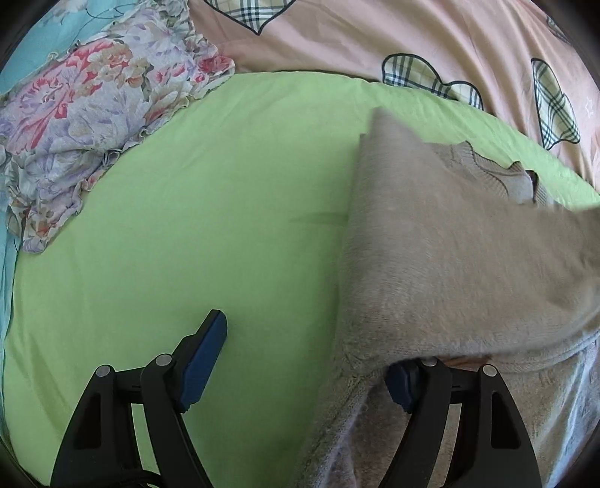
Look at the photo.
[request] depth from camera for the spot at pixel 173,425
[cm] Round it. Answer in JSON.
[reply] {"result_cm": 4}
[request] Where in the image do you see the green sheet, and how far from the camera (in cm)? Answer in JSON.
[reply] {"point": [224, 225], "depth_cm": 16}
